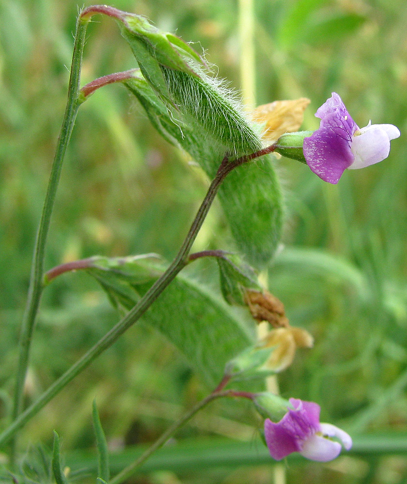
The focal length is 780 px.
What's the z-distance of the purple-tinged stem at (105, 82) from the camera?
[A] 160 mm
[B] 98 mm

B

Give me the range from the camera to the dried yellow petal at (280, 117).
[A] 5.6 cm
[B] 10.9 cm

B

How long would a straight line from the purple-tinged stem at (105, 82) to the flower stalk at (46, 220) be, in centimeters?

1.9 cm

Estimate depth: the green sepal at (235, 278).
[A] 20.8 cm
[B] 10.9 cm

B

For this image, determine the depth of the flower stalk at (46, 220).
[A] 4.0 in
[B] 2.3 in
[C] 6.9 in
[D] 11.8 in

A

